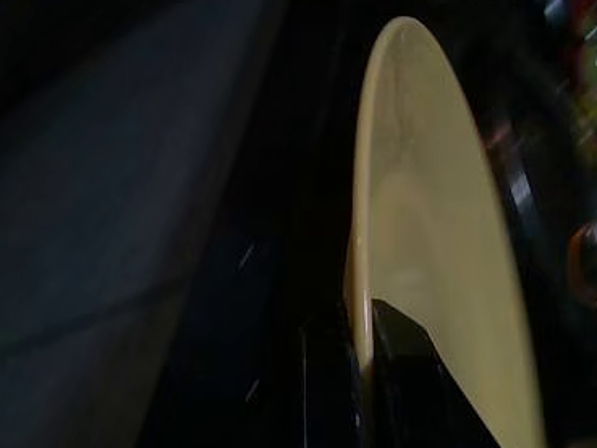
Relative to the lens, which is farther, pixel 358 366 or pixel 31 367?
pixel 31 367

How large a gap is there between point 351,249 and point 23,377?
0.839ft

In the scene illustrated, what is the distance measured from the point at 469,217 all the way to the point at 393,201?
0.049 m

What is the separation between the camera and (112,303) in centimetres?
29.8

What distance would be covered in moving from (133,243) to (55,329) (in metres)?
0.055

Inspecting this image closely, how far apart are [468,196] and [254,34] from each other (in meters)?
0.226

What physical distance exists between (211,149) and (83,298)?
0.097 meters

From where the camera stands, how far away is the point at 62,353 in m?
0.298

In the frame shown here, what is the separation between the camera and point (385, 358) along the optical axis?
8.5cm

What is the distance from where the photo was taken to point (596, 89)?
626mm

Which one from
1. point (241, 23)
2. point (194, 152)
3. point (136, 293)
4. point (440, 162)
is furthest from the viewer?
point (241, 23)

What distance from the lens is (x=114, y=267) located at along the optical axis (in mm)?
321

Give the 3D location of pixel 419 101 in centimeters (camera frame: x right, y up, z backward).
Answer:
(3.6, 3.7, -19.7)

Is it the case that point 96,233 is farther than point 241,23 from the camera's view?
No

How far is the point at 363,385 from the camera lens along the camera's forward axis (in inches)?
3.30

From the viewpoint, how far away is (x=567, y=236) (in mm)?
396

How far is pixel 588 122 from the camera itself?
537 millimetres

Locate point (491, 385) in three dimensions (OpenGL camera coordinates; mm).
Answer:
(67, -56, -228)

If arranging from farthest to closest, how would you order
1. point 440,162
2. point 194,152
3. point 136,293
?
point 194,152
point 136,293
point 440,162

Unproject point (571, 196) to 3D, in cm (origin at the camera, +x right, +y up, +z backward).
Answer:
(17.5, 1.8, -42.0)

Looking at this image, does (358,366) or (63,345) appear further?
(63,345)

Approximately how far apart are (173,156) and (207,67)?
86mm

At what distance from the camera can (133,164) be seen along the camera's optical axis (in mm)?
391
